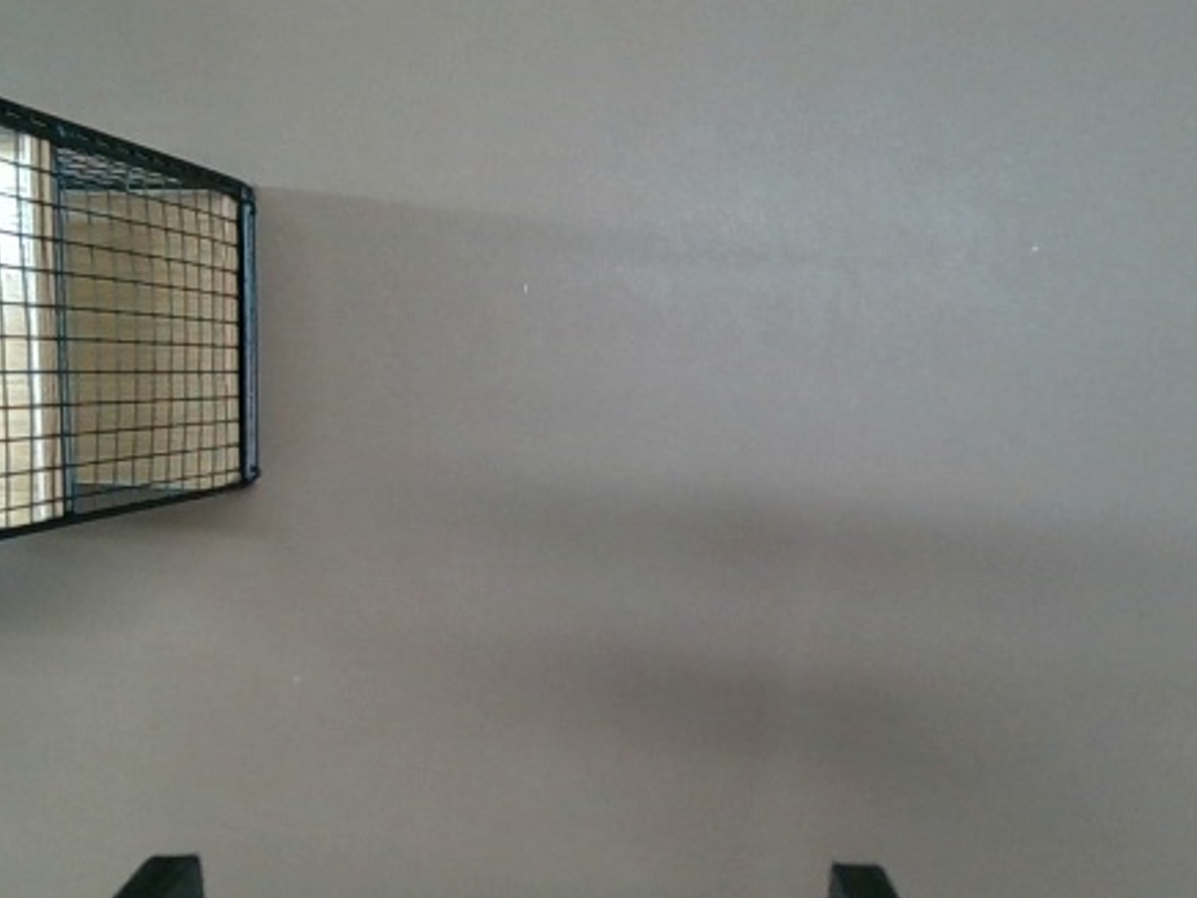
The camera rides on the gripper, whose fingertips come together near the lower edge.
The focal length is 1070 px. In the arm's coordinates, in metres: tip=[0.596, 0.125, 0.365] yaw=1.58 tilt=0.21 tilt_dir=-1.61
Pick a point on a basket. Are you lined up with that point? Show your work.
Basket: at (42, 336)
Going straight down, the gripper lands at: (724, 545)
Gap right in the image ≈ -0.245 m
Gap up in the image ≈ 0.100 m
Image right, in the arm's axes = (cos(yaw), sin(yaw)) = (cos(1.58), sin(1.58)) = (-0.009, 1.000)
Image up, in the arm's axes = (-sin(yaw), cos(yaw)) = (-1.000, -0.009)
Move = gap right × image right + gap up × image up = -0.245 × (-0.009, 1.000) + 0.100 × (-1.000, -0.009) = (-0.098, -0.246) m
New position = tip + move = (0.596, 0.125) + (-0.098, -0.246) = (0.498, -0.121) m
Distance to move = √((-0.098)² + (-0.246)²) = 0.265 m
Lined up (within 0.02 m)? 0.265 ≥ 0.02, so no
